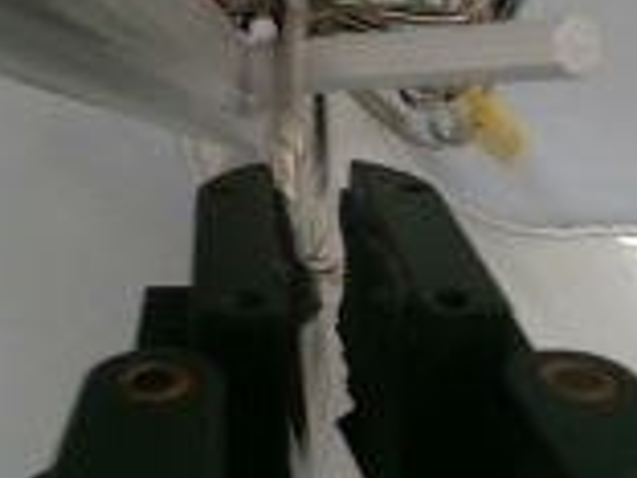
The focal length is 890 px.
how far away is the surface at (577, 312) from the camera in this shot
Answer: 26.0cm or so.
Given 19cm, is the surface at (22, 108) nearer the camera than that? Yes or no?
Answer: No
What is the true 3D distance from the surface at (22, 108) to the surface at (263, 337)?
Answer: They're about 22.1cm apart.
